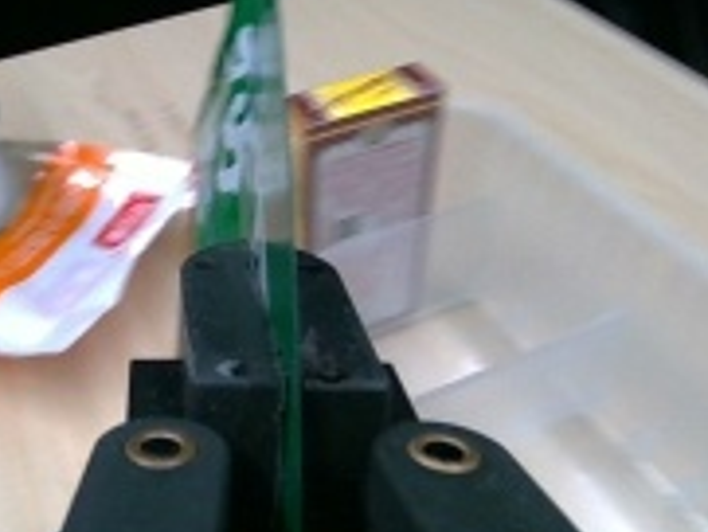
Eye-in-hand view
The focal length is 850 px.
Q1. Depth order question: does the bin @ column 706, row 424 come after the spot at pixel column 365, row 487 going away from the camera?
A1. Yep

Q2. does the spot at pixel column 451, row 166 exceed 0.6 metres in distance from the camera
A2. Nope

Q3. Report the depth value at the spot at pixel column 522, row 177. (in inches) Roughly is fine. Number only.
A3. 15

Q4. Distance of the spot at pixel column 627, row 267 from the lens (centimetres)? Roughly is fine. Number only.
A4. 35

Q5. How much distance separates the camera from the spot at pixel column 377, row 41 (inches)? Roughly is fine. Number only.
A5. 24

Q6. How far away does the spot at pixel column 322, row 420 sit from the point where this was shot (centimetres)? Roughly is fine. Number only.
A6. 8

